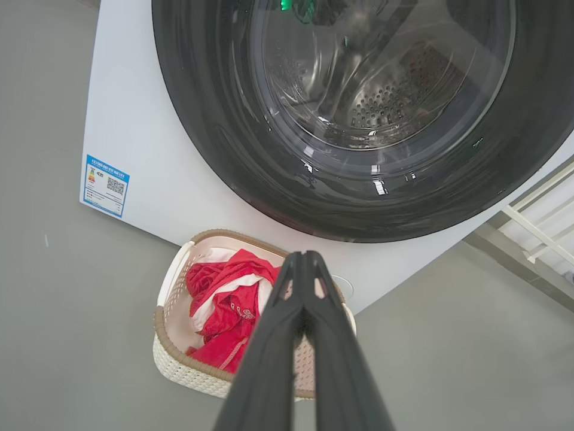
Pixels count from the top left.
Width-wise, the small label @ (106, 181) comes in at 7.1 cm.
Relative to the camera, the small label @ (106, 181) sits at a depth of 49.0 cm.
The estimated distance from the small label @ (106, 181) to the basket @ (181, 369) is 33.7 cm.
